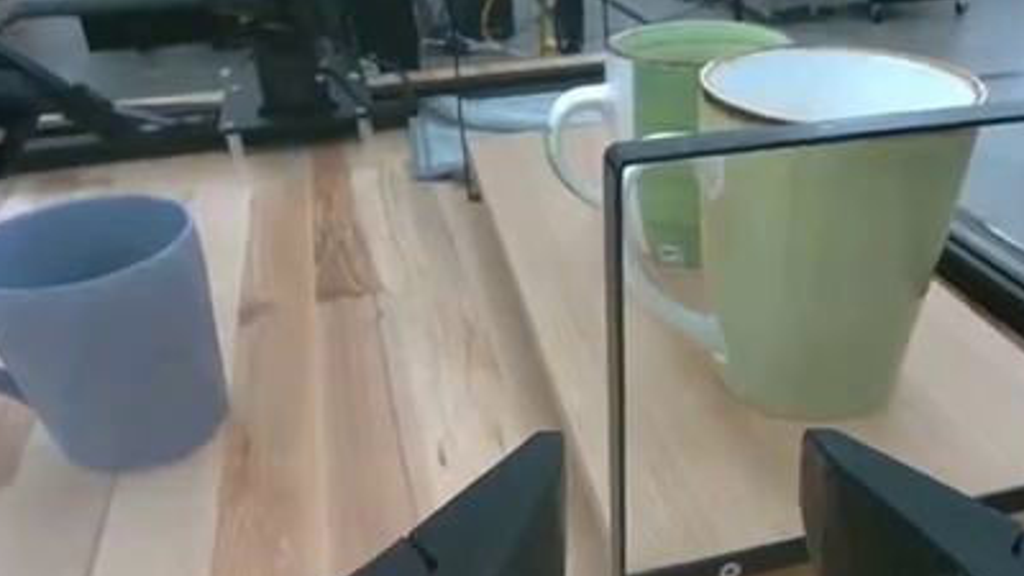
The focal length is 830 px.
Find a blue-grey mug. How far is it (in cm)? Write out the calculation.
Pixel: (131, 418)
Endpoints: (38, 210), (82, 464)
Size in the image = √((82 - 38)² + (464 - 210)²) = 258 px
True size ≈ 11.2 cm
Depth = focal length · true size / size in the image = 830 · 11.2 / 258 = 36.0 cm
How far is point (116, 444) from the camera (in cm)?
35.2
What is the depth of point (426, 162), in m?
0.651
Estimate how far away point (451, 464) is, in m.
0.363
